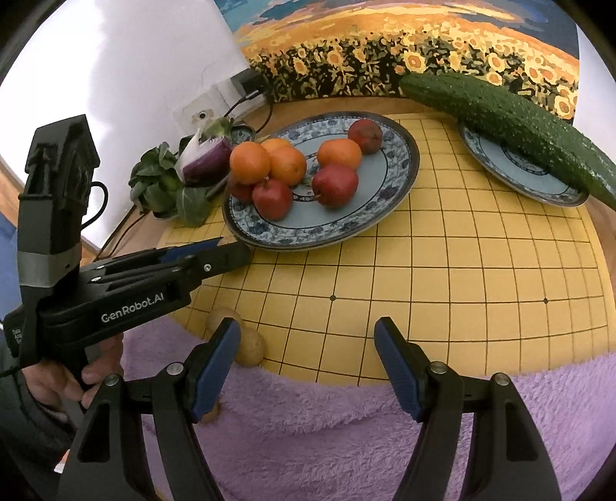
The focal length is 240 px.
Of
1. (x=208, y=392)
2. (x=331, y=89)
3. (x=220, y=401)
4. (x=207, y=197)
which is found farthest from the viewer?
(x=331, y=89)

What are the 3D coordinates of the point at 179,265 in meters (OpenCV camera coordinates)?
(-0.071, 0.004, 0.117)

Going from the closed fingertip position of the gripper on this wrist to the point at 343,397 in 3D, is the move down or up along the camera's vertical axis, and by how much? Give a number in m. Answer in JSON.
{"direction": "down", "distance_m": 0.031}

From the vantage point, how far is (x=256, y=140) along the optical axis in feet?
0.949

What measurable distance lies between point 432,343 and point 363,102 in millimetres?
303

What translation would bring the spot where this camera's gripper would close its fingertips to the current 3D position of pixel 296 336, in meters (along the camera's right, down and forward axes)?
(-0.009, 0.011, 0.010)

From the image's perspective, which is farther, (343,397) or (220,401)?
(220,401)

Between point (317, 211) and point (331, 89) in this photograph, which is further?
point (331, 89)

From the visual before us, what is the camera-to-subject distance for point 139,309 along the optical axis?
83 mm

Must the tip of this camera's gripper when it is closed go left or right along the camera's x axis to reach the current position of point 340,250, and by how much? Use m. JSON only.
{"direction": "right", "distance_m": 0.020}

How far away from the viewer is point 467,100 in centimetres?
13.1

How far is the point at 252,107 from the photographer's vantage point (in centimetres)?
37.2

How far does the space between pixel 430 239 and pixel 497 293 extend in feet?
0.186

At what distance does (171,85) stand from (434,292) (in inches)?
18.45

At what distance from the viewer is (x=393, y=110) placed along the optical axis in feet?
0.768

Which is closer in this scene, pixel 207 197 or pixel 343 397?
pixel 343 397

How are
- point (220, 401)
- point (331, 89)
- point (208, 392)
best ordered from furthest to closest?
point (331, 89), point (220, 401), point (208, 392)

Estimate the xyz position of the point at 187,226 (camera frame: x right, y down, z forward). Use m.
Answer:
(-0.138, -0.036, 0.244)

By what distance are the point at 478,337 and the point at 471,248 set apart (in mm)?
56

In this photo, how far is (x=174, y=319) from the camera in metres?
0.181

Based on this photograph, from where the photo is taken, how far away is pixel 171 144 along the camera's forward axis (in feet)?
1.153

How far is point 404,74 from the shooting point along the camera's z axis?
0.213 m

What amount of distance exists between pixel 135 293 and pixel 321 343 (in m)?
0.102

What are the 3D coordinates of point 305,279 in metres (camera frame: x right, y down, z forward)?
(-0.002, 0.014, 0.157)

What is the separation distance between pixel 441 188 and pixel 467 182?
2.5cm

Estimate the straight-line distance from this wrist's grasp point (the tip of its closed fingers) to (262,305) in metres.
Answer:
0.044

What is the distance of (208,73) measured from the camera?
0.292m
